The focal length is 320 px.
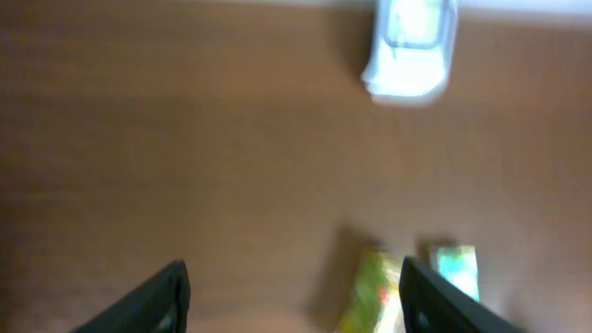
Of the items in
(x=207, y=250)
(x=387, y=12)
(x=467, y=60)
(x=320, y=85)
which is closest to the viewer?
(x=387, y=12)

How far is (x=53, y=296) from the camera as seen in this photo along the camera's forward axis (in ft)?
1.155

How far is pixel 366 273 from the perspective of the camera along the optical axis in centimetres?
39.1

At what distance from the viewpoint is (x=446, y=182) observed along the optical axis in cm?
42.1

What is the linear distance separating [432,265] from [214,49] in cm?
38.7

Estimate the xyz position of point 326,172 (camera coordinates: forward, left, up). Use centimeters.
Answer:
(40.0, -3.9, -0.7)

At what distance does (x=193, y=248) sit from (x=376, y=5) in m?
0.386

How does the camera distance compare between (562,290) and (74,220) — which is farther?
(562,290)

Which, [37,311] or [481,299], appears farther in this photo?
[481,299]

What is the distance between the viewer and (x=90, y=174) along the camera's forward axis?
36.3 centimetres

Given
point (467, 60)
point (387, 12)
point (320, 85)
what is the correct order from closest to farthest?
point (387, 12) → point (320, 85) → point (467, 60)

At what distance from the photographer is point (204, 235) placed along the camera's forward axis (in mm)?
377

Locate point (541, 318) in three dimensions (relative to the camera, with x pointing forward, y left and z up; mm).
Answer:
(430, -334, -207)

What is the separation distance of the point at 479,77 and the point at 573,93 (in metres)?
0.150

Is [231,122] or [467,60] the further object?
[467,60]

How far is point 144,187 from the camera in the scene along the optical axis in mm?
370

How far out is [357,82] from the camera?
411mm

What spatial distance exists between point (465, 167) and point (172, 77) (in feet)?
1.290

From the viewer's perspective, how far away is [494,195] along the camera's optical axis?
1.408 ft

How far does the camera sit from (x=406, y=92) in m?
0.417

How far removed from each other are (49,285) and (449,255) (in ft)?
1.507

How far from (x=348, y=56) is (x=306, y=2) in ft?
0.288

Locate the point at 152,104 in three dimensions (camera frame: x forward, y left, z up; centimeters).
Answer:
(37.6, 16.9, 7.3)
